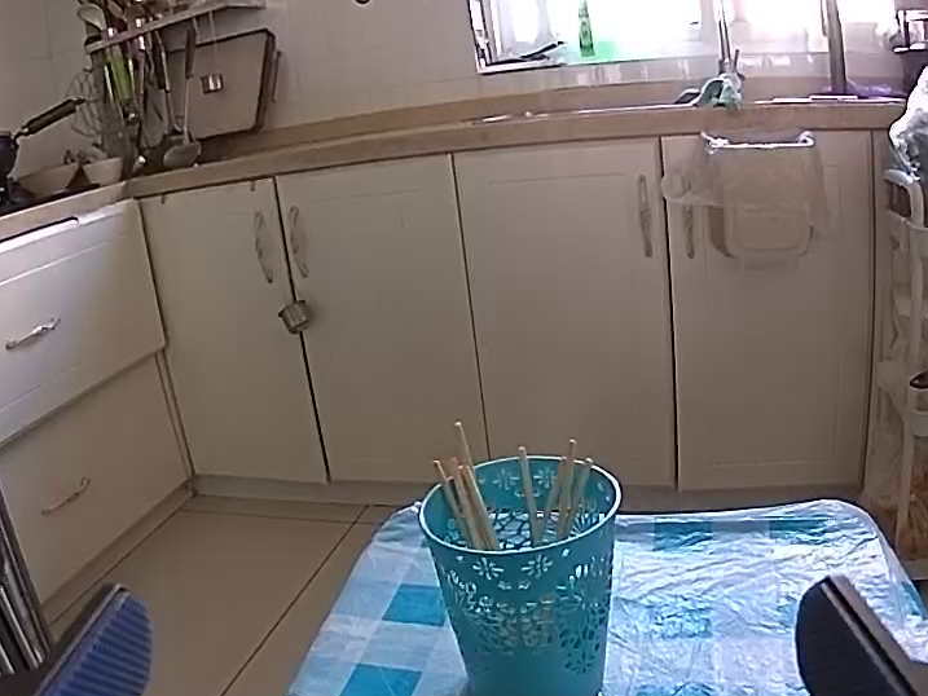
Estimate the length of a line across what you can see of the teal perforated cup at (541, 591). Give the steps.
Real span ≈ 11.2 cm
Opposite edges: (440, 582), (609, 597)
Apparent span = sqrt((609 - 440)^2 + (597 - 582)^2) = 170 px
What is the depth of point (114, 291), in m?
1.518
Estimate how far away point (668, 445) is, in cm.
147.0
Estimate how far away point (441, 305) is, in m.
1.501
